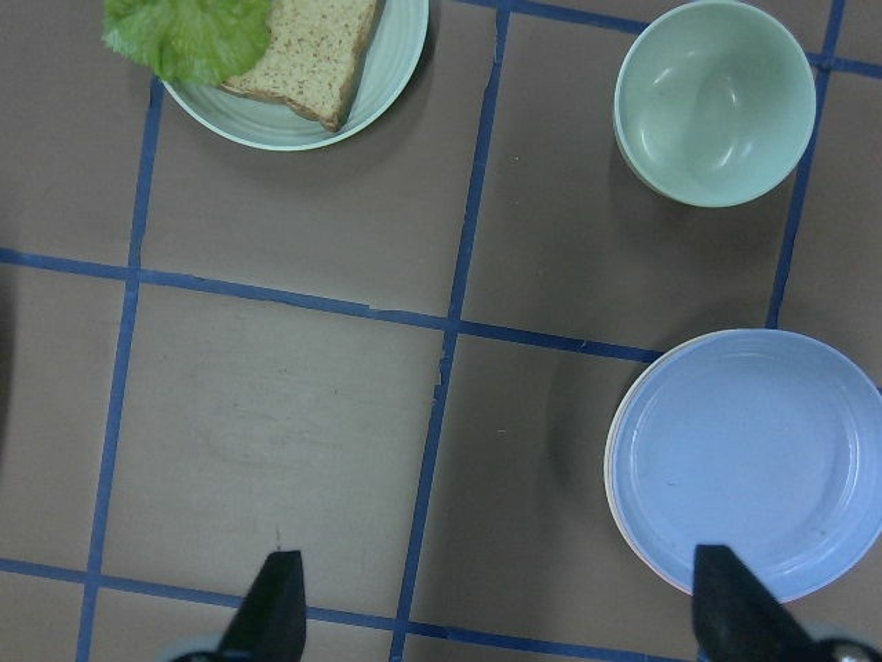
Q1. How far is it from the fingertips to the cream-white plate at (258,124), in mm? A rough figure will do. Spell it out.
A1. three hundred ninety-seven millimetres

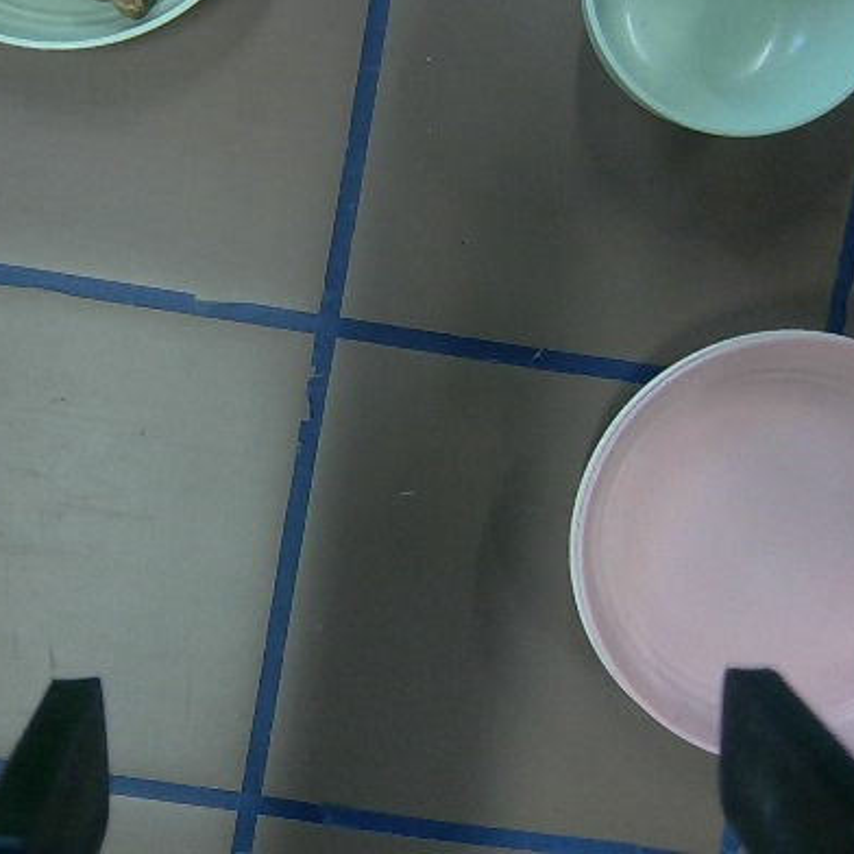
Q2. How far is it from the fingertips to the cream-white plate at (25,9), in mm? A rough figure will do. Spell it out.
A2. three hundred ninety-four millimetres

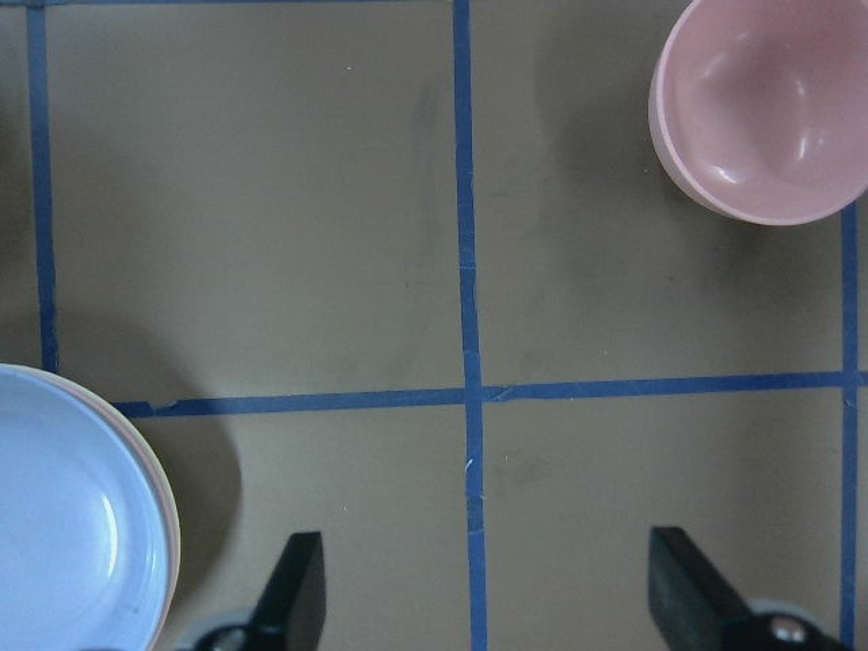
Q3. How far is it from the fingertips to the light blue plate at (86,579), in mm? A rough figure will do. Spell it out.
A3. three hundred ten millimetres

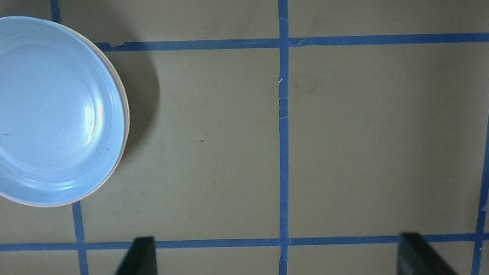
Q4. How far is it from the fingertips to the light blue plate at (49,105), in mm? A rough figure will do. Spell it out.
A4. three hundred sixty-five millimetres

